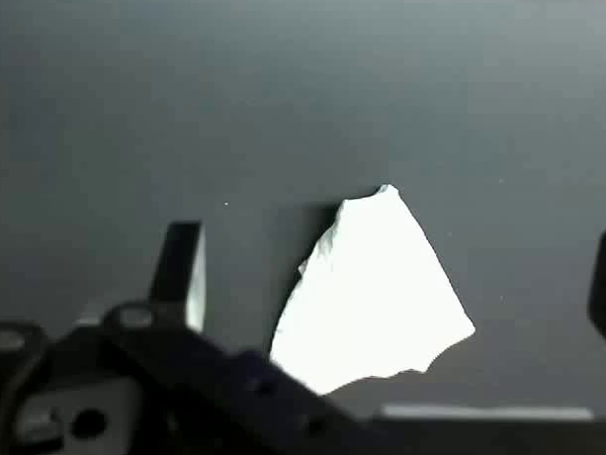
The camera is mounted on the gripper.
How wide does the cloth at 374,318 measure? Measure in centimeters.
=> It measures about 17.3 cm.
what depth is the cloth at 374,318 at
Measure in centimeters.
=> 66.4 cm from the camera.
